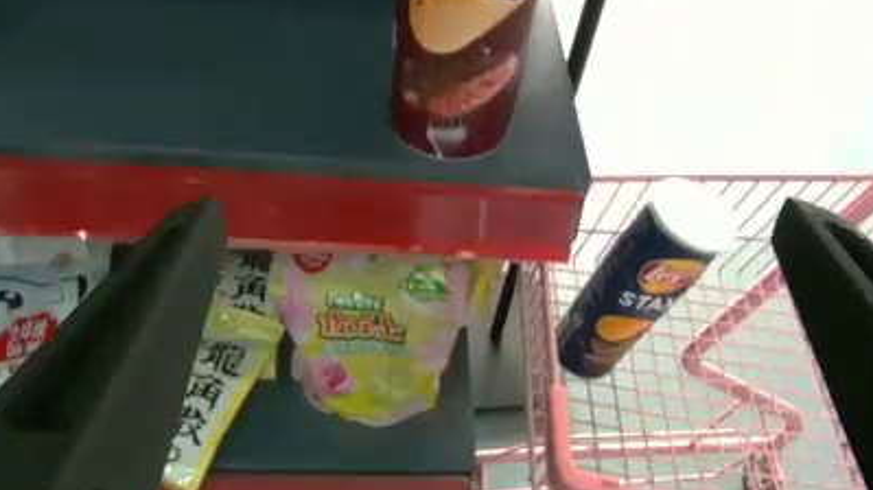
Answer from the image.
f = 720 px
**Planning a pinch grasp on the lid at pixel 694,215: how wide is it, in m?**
Approximately 0.069 m.

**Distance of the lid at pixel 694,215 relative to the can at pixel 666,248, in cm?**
The distance is about 3.4 cm.

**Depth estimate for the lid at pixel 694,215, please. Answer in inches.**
Roughly 20.7 in.

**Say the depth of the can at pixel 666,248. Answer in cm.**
52.0 cm or so.

